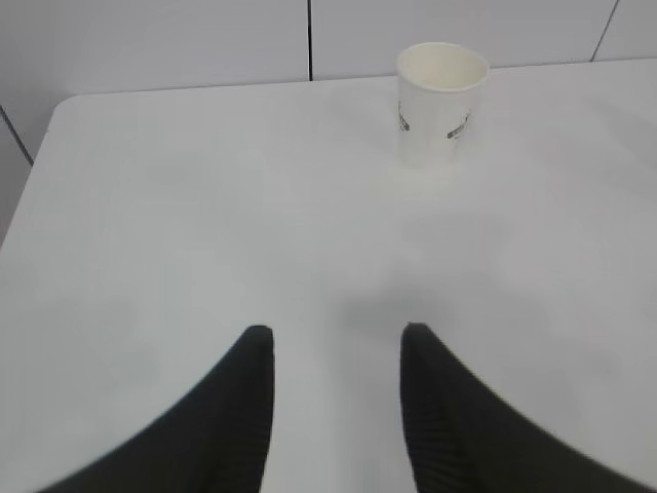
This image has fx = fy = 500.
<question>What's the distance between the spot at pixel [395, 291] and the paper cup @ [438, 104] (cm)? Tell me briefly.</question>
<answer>About 16.0 centimeters, straight-line.</answer>
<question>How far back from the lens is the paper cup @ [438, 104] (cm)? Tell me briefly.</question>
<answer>About 42.2 centimeters from the camera.</answer>
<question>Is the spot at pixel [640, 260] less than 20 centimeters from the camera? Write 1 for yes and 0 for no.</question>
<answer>0</answer>
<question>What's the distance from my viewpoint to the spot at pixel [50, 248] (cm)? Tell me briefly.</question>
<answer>The depth is 42.1 centimeters.</answer>
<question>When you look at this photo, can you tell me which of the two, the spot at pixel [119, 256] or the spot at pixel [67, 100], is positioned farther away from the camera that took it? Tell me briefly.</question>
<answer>Probably the spot at pixel [67, 100].</answer>
